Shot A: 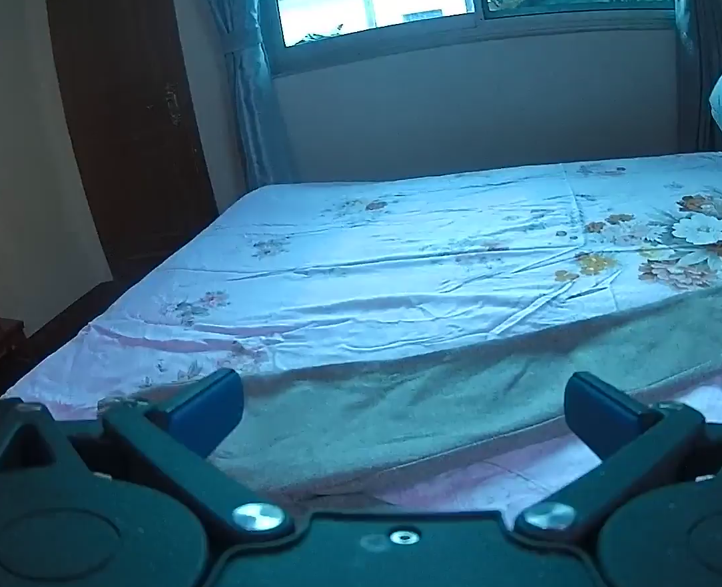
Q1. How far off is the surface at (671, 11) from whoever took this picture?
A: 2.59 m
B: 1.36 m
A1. B

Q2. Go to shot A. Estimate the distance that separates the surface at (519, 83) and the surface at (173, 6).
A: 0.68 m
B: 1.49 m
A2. B

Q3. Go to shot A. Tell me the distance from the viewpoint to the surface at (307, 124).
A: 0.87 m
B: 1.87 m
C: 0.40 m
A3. B

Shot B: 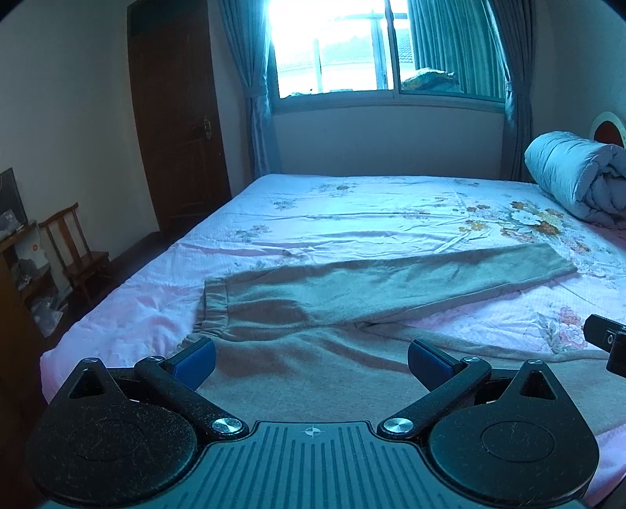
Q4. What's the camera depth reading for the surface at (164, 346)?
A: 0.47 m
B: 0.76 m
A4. A

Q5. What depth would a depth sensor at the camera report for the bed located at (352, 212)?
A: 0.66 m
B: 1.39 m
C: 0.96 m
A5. C

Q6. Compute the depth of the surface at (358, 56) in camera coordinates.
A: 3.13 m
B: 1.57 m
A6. B

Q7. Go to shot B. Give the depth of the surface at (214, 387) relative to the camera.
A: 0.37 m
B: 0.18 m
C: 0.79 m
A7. A

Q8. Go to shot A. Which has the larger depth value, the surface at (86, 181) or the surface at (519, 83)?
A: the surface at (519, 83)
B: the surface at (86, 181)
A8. B

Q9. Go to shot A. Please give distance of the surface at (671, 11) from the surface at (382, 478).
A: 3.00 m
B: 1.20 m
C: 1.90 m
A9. C

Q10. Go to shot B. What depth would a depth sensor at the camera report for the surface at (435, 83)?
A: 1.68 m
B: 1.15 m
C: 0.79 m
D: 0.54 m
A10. A

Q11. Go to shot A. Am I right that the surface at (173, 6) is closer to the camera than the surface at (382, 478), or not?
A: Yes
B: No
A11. B

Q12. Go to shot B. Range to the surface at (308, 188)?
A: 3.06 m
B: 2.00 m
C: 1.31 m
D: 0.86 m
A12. C

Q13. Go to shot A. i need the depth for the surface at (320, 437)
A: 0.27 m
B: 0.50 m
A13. B

